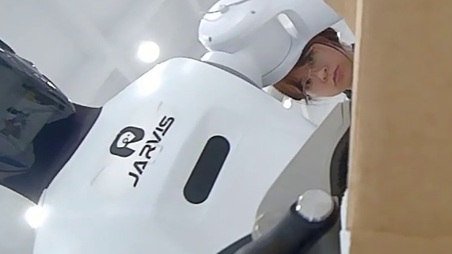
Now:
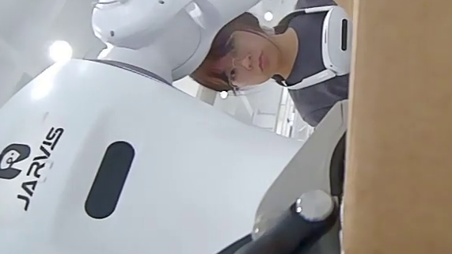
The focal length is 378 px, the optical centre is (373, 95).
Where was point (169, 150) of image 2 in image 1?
[259, 149]
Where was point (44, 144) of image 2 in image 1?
[157, 130]
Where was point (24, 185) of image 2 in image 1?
[135, 164]
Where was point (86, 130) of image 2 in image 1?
[193, 121]
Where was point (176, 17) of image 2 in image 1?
[266, 26]
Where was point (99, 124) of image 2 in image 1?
[203, 118]
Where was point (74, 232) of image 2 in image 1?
[172, 213]
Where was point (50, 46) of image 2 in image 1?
[140, 45]
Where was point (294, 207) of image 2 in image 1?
on the gripper
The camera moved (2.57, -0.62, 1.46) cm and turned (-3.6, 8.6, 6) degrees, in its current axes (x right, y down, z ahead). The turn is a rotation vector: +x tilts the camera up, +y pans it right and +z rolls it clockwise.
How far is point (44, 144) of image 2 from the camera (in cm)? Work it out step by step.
In image 1: (157, 130)
Lens distortion: too large to triangulate
Depth ≈ 31.0 cm
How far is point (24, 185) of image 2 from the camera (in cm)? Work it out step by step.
In image 1: (135, 164)
Lens distortion: too large to triangulate
Depth ≈ 29.2 cm
